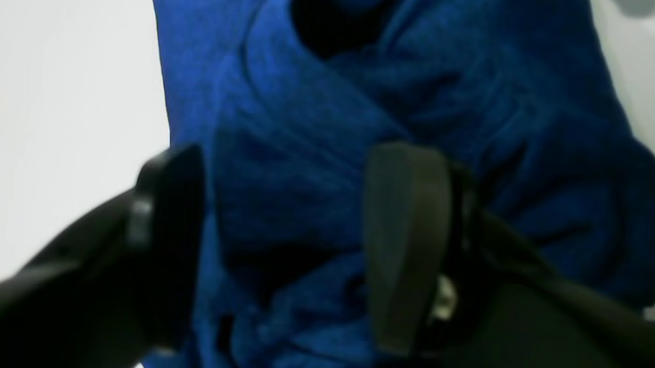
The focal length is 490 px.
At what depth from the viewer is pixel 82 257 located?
7.7cm

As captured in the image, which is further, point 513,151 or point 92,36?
point 92,36

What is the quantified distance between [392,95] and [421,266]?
9.9 centimetres

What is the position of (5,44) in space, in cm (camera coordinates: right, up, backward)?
(-17.1, 7.4, -25.1)

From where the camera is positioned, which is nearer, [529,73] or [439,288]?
[439,288]

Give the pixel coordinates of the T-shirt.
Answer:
(419, 62)

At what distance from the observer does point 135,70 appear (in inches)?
9.20

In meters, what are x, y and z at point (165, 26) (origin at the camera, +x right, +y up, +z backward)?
(-0.073, 0.070, -0.217)

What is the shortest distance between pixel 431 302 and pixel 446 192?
0.77 inches

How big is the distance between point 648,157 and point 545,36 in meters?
0.054

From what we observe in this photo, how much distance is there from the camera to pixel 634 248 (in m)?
0.151

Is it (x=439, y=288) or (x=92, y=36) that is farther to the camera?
(x=92, y=36)

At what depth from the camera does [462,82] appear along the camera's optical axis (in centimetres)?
17.0

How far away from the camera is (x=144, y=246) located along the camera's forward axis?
0.273 feet

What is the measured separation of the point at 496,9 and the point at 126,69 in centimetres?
16.8

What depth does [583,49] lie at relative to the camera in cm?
18.2

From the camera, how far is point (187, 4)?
21.6 cm

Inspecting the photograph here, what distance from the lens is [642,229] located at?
0.154 m
